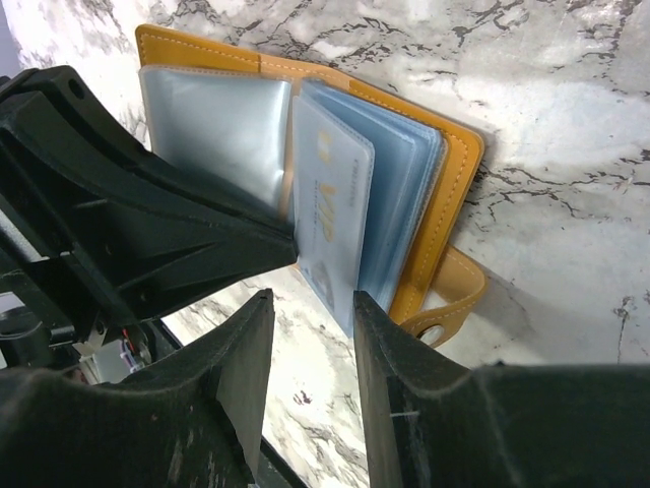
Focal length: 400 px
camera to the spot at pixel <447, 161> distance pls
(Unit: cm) 12.9 cm
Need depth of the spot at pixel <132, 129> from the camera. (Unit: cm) 32.5 cm
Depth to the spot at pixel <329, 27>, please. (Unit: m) 0.153 m
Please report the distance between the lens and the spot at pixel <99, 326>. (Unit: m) 0.169 m
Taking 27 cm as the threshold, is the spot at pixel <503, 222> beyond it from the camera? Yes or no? No
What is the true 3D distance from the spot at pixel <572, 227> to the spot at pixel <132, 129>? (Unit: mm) 326 mm
